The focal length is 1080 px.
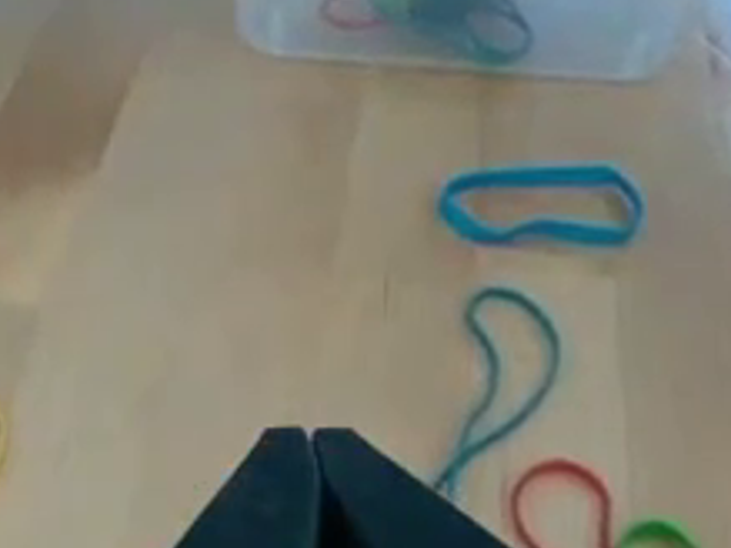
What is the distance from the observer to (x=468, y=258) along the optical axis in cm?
38.8

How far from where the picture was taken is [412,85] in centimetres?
45.1

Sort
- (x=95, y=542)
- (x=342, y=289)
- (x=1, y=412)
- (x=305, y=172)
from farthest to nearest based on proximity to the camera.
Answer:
(x=305, y=172) > (x=342, y=289) > (x=1, y=412) > (x=95, y=542)

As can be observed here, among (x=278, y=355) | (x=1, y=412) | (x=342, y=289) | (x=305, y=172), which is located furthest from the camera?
(x=305, y=172)

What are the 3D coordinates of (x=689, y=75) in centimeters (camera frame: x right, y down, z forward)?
(12.9, -8.1, 47.3)

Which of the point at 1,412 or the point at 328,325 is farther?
the point at 328,325

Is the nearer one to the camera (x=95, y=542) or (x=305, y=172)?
(x=95, y=542)

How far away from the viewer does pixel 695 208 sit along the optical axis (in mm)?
417

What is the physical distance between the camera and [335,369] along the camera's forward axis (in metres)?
0.349

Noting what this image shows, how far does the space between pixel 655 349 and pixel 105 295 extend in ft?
0.595

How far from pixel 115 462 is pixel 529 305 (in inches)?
5.85

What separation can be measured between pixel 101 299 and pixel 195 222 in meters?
0.048

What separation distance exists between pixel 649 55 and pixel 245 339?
21.3 cm

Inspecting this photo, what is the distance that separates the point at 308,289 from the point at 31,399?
101 mm

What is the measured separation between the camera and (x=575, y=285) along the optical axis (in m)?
0.384

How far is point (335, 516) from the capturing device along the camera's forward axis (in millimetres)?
87

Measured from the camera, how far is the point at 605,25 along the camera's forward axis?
0.445 meters

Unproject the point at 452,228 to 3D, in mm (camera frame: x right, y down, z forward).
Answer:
(29, -16, 397)

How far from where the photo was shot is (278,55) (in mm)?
456

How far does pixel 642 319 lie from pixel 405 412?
0.299 feet

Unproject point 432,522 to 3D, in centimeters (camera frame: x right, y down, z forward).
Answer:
(0.5, 1.9, 8.4)

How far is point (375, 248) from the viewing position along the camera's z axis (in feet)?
1.269
